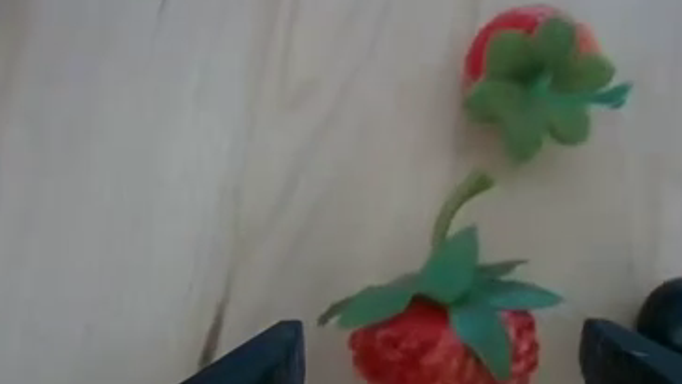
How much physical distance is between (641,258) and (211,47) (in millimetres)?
102

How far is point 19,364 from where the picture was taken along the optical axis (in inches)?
4.53

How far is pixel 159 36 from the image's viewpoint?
0.432 feet

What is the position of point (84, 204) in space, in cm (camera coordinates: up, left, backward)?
(-0.3, 5.1, -12.3)

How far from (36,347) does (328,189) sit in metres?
0.064

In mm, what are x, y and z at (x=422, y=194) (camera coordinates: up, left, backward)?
(-1, -17, -127)

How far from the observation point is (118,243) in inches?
4.77

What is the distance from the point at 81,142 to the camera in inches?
4.94

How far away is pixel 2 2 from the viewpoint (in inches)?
5.18

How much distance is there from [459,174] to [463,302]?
37 millimetres

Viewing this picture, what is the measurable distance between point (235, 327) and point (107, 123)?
0.049 m

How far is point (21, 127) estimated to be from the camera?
4.95 inches

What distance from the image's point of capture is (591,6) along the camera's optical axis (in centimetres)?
13.9

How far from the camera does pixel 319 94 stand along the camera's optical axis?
131 millimetres
